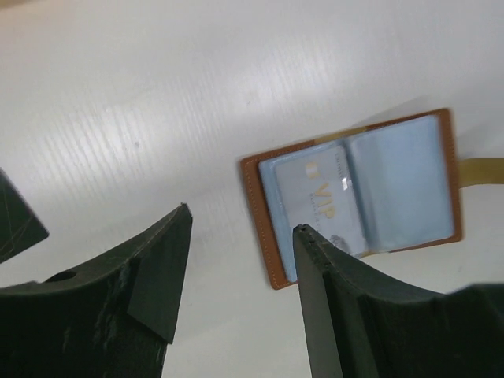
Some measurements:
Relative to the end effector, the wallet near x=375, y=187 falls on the right.
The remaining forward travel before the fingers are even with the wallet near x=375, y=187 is 3 in.
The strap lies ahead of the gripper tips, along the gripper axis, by 3 in.
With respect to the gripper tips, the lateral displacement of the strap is 7 in to the right.
